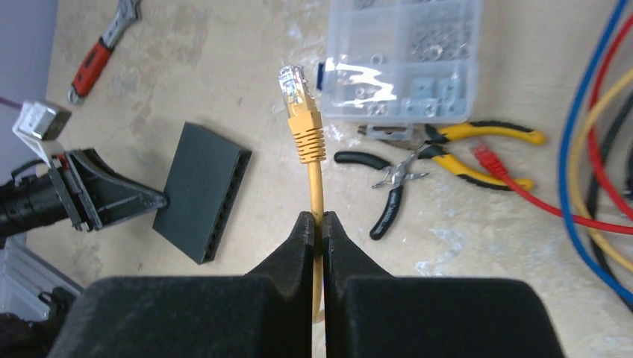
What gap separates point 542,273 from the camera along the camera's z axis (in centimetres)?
27.2

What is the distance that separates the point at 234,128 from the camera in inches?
16.35

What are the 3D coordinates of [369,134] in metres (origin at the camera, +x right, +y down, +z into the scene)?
(0.044, -0.045, 0.301)

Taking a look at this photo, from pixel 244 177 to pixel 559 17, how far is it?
35.3 cm

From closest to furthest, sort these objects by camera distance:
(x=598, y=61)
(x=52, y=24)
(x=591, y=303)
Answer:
(x=598, y=61), (x=591, y=303), (x=52, y=24)

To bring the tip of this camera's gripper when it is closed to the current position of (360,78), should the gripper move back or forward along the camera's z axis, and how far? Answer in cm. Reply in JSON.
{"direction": "forward", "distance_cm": 14.9}

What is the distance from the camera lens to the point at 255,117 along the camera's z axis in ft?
1.313

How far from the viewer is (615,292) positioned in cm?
25.1

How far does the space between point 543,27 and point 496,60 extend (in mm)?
43

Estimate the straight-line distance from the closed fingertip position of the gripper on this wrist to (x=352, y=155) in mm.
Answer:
196

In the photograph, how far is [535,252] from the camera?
0.274 m

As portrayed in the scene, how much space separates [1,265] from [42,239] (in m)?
0.149

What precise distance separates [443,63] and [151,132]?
16.44 inches

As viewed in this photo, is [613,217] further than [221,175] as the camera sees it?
No

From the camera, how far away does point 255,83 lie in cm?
40.0

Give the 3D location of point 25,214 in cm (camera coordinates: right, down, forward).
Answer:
(-34.1, 3.6, 36.8)

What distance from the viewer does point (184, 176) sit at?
1.374ft

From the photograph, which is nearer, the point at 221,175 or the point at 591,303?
the point at 591,303

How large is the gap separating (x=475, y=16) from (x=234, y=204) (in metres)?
0.326

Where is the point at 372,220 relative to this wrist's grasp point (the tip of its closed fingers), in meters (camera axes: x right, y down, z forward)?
(0.054, 0.012, 0.188)

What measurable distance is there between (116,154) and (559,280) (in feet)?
1.984

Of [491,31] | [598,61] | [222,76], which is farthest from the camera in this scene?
[222,76]

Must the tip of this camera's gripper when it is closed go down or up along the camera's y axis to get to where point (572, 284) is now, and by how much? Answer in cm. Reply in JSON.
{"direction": "down", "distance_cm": 5.7}

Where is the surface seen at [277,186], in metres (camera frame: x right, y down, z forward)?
(-0.054, 0.004, 0.387)

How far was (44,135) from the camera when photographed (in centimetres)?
36.4

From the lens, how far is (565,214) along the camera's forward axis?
0.239 metres

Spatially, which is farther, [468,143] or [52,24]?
[52,24]
